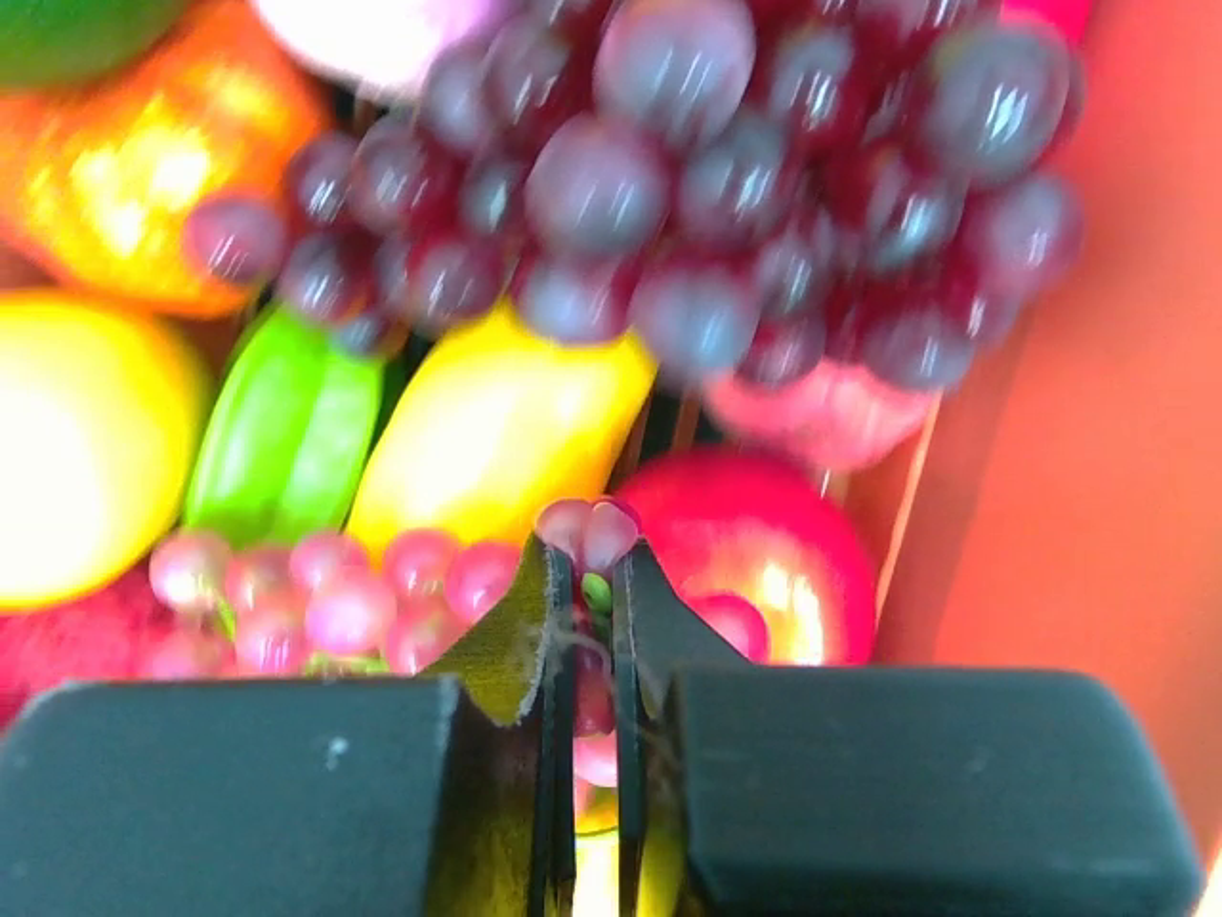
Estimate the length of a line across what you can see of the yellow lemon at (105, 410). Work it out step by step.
True size ≈ 6.7 cm
Edge pixels: (105, 300), (105, 581)
Size in pixels = 581 - 300 = 281 px
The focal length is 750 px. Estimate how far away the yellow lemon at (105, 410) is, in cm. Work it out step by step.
Depth = focal length · true size / size in pixels = 750 · 6.7 / 281 = 17.9 cm
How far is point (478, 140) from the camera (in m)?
0.138
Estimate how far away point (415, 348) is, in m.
0.201
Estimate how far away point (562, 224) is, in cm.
11.2
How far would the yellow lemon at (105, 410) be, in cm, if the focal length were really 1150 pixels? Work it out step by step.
Depth = focal length · true size / size in pixels = 1150 · 6.7 / 281 = 27.4 cm
